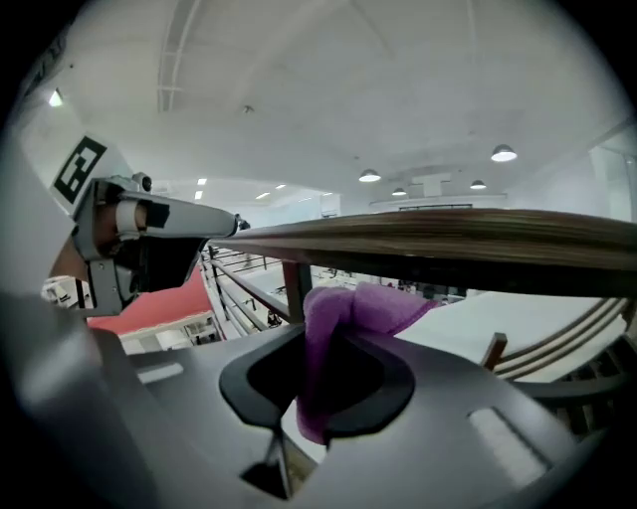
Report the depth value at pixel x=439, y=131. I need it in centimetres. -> 268.9
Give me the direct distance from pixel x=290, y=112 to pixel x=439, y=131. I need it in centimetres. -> 372.1
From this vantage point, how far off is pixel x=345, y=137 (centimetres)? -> 348.2
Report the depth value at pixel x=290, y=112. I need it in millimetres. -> 2498
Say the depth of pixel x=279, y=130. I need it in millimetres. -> 2815
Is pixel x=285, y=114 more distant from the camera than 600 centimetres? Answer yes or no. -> no
